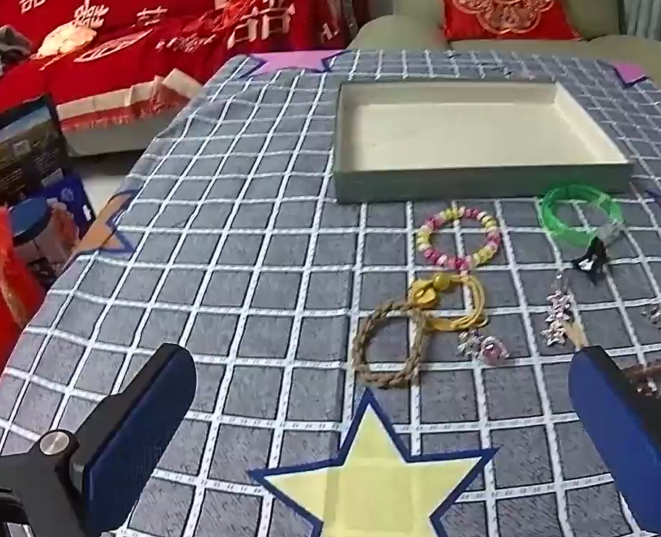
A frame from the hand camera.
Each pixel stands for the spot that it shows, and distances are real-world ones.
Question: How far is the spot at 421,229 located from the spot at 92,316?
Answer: Approx. 270 millimetres.

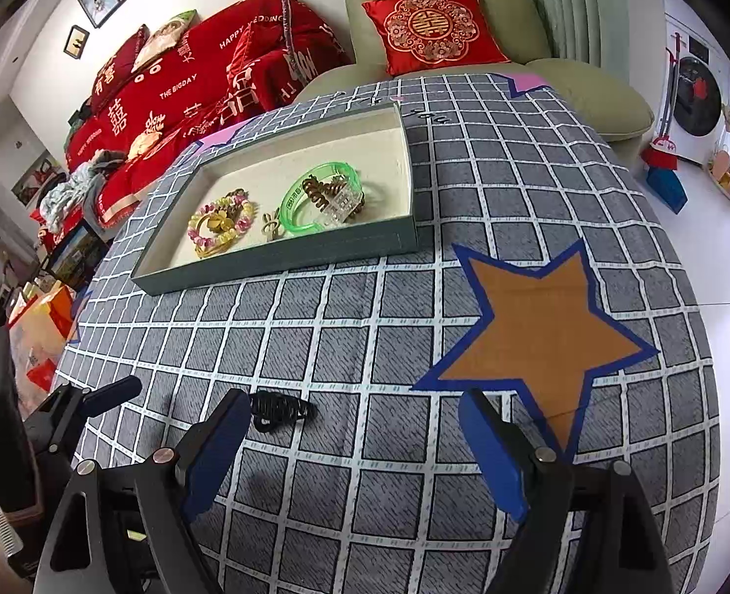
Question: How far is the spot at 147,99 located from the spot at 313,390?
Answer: Approx. 2089 millimetres.

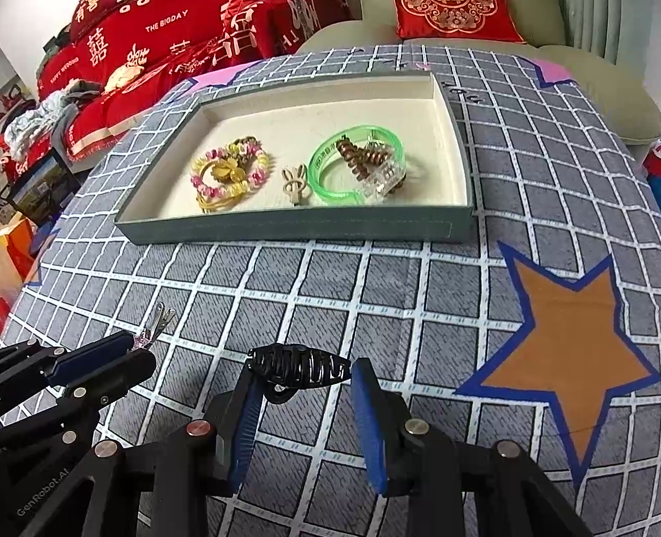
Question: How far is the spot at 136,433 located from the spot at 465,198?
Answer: Approx. 263 millimetres.

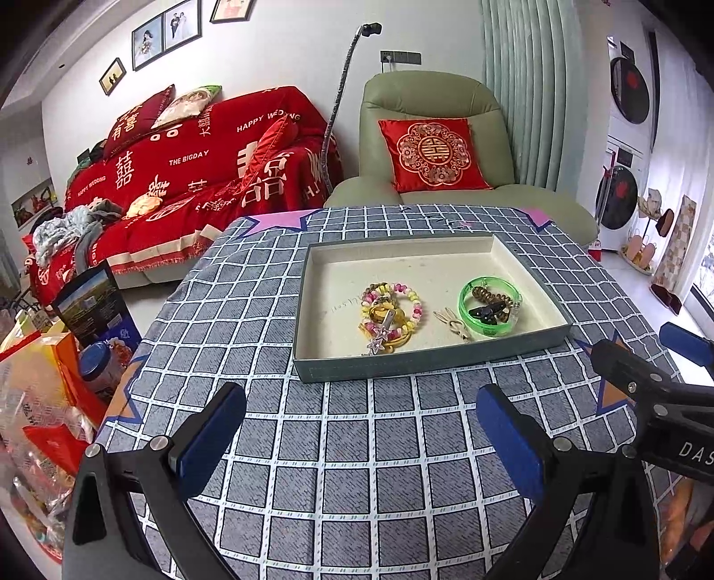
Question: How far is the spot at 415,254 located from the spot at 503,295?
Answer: Approx. 151 millimetres.

